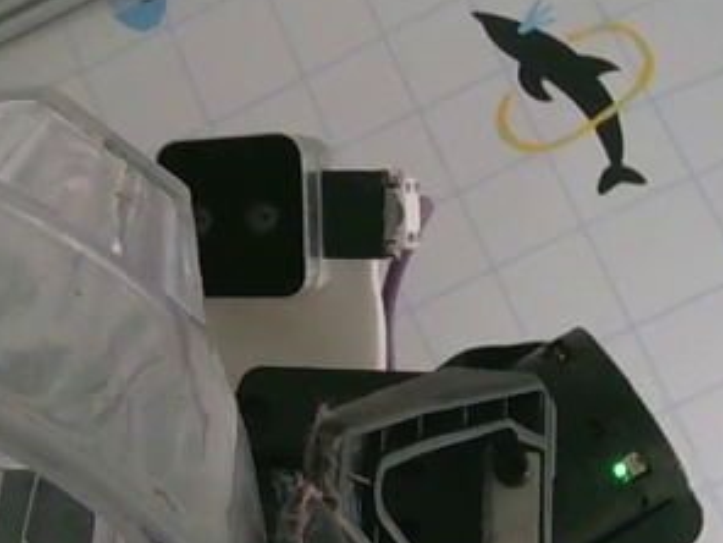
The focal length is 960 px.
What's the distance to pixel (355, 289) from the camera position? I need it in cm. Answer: 24.9 centimeters
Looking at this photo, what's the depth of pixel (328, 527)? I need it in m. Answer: 0.086 meters
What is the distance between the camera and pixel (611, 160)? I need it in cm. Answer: 78.3 centimeters
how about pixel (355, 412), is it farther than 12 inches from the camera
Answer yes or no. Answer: no
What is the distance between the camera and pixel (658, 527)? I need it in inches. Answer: 11.5 inches
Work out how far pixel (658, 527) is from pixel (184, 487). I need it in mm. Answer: 239 millimeters
